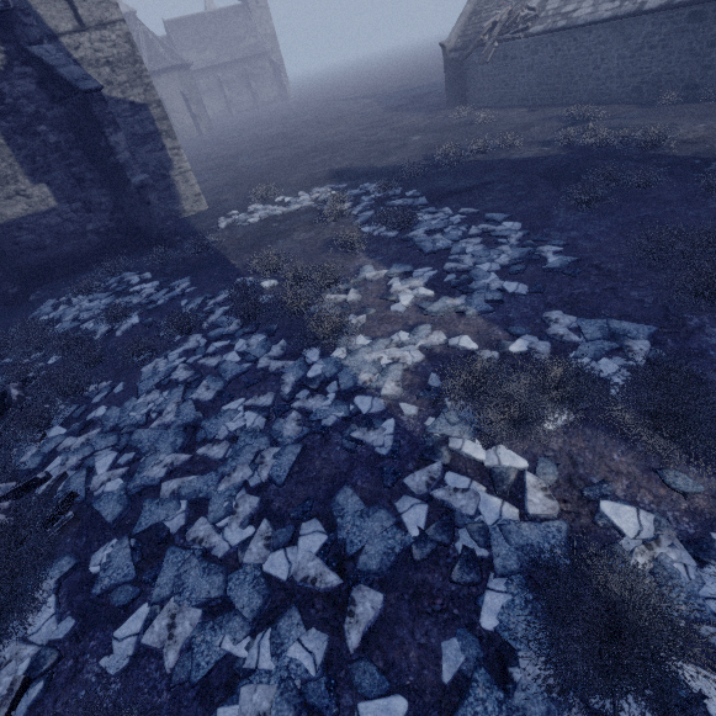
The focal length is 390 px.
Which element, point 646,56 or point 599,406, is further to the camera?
point 646,56

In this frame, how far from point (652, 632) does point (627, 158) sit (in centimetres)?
1231

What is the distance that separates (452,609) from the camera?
351 cm

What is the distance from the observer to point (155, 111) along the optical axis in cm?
1487

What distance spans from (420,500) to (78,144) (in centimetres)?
1515

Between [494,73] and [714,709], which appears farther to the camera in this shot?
[494,73]

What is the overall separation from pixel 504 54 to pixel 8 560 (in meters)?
25.4

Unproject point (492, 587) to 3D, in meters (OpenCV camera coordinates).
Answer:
(1.18, 2.01, 3.50)

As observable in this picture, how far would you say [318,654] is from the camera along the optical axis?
3.41m

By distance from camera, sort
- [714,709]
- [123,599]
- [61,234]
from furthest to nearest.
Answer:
[61,234]
[123,599]
[714,709]

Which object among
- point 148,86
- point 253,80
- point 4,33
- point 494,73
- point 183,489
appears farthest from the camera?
point 253,80

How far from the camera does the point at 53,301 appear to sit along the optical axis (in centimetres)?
1197

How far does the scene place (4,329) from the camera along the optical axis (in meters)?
11.3

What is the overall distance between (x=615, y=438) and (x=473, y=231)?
6199 millimetres

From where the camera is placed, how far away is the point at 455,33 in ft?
70.5

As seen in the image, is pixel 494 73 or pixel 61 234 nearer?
pixel 61 234

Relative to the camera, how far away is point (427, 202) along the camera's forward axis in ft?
37.9

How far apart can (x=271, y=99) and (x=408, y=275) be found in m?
70.2

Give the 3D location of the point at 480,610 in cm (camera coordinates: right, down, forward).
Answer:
(106, 219, 346)

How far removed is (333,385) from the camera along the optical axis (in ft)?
20.1

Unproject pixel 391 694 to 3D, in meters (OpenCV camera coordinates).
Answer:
(0.26, 2.66, 3.16)

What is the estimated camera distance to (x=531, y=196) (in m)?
10.3

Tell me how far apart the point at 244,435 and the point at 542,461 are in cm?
388
